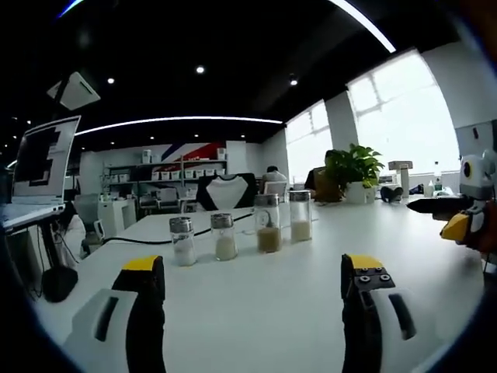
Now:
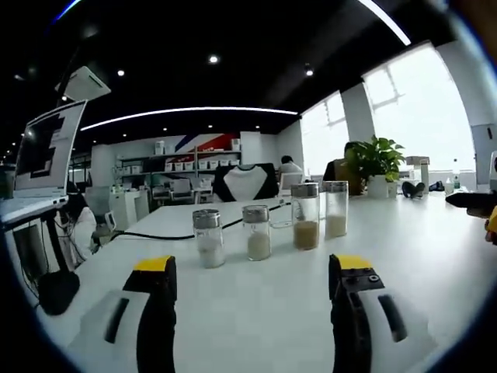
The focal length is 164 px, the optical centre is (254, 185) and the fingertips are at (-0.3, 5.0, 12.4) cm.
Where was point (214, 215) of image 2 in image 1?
[186, 221]
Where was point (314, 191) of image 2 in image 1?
[273, 201]
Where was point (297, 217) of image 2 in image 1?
[262, 224]
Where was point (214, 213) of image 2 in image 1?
[186, 219]
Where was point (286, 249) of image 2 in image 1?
[252, 252]
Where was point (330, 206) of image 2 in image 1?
[294, 213]
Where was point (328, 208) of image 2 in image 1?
[292, 215]
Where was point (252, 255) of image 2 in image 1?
[220, 255]
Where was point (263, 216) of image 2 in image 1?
[228, 223]
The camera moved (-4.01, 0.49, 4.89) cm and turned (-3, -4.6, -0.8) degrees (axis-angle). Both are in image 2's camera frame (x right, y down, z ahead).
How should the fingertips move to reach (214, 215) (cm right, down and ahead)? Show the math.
In image 1: (186, 221)
Lens distortion: too large to triangulate
Depth ~ 23.3 cm
Right of the camera ~ -5.8 cm
Down from the camera ~ 4.4 cm
Offset = (right, down, depth) - fingertips = (-5.8, 4.4, 23.3) - (-0.3, 5.0, 12.4) = (-5.5, -0.6, 10.9) cm
Between the fingers? no
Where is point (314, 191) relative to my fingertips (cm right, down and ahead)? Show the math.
In image 1: (273, 201)
Lens distortion: too large to triangulate
Depth ~ 27.9 cm
Right of the camera ~ 10.8 cm
Down from the camera ~ 1.1 cm
Offset = (right, down, depth) - fingertips = (10.8, 1.1, 27.9) - (-0.3, 5.0, 12.4) = (11.1, -3.9, 15.5) cm
Between the fingers? no
